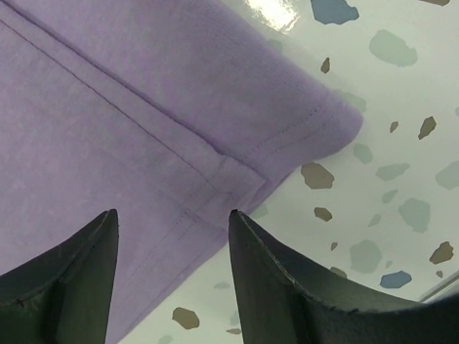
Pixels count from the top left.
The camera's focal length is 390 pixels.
From the end effector fingertips to the lilac cloth at (52, 79) it is eight centimetres.
